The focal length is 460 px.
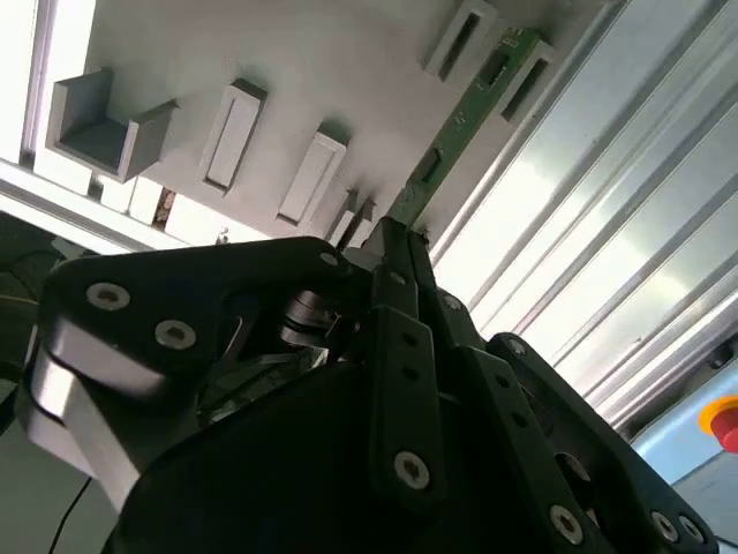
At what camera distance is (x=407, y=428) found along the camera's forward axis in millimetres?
72

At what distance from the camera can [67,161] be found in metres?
0.261

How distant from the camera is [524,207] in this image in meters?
0.264

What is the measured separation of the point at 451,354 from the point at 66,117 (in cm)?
20.8

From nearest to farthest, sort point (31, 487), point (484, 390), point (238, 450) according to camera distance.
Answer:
point (238, 450) → point (484, 390) → point (31, 487)

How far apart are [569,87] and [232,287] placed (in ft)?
0.697

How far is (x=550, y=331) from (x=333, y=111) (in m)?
0.202

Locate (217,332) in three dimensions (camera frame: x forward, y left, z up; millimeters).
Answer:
(78, 26, -10)

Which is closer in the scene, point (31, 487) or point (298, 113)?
point (298, 113)

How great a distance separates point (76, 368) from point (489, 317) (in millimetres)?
270

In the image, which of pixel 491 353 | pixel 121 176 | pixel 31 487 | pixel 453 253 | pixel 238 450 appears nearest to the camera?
pixel 238 450

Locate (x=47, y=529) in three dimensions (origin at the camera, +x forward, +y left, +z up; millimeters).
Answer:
(1317, 931, -745)

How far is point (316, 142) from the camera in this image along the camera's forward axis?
0.232 meters

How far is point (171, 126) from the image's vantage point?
24.1 centimetres

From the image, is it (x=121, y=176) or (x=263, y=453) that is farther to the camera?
(x=121, y=176)

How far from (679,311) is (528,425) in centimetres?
27.4

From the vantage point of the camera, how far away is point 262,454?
65 millimetres

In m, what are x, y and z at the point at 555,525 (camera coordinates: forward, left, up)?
(0.064, -0.027, -0.036)

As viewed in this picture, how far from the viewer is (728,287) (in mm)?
286

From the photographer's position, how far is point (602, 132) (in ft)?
0.787

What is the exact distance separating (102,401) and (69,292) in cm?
1.8

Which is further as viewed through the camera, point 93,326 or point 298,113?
point 298,113

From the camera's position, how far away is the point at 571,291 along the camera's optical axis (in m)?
0.292
